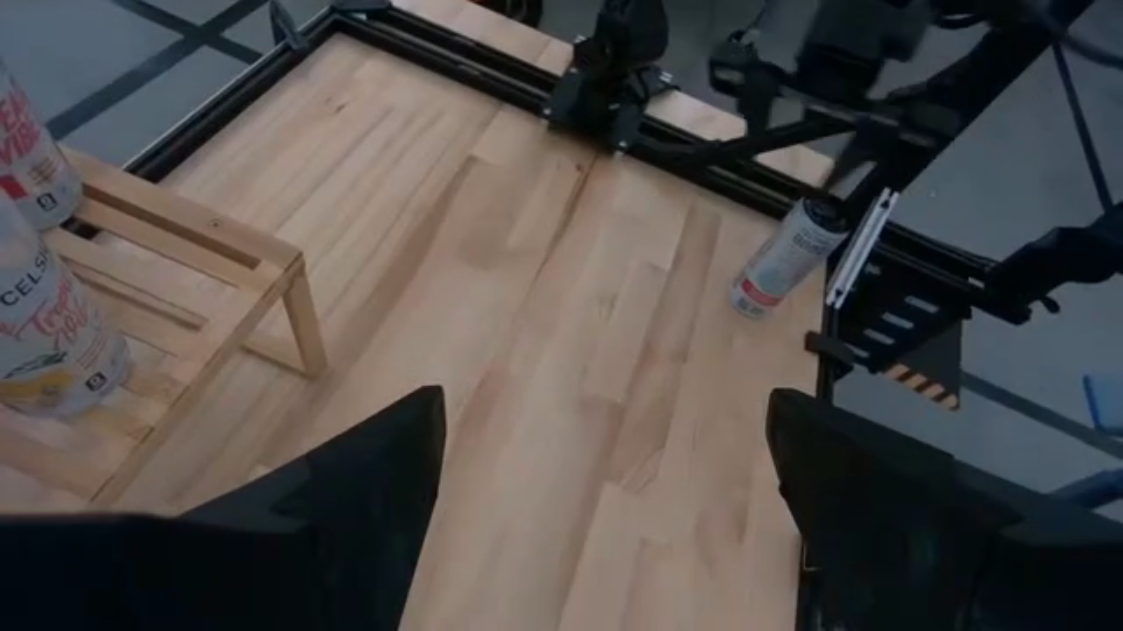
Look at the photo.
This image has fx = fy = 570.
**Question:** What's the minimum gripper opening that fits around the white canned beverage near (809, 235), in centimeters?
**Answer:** Roughly 5.4 centimeters

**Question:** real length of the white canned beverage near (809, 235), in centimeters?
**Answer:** Roughly 15.6 centimeters

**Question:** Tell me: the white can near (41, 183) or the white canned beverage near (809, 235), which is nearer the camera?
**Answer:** The white can

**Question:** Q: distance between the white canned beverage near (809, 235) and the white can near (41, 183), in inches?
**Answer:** Roughly 23.2 inches

